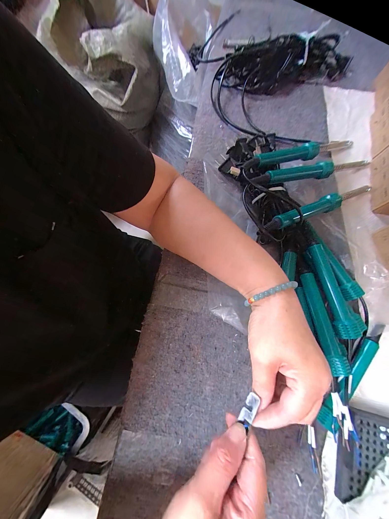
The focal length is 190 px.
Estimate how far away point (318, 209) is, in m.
0.26
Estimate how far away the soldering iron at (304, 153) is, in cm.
29.2
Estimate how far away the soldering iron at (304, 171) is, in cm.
28.2
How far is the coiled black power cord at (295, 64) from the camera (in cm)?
34.3
